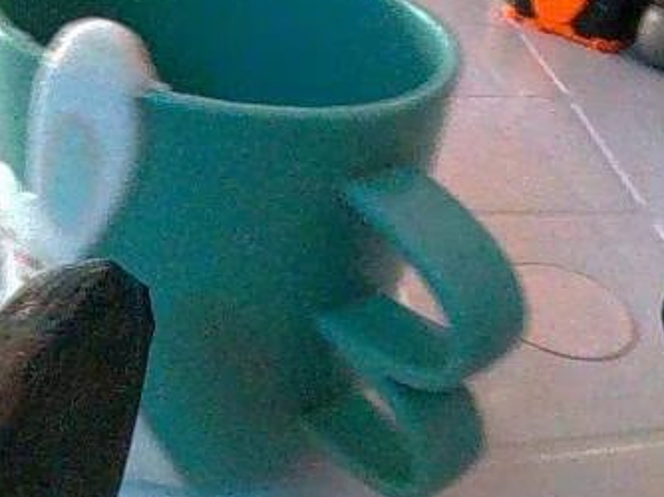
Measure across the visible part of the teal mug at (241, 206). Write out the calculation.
True size ≈ 7.0 cm
Edge pixels: (7, 240), (430, 179)
Size in the image = sqrt((430 - 7)^2 + (240 - 179)^2) = 427 px
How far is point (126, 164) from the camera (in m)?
0.11
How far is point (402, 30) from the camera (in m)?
0.16
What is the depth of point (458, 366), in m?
0.13
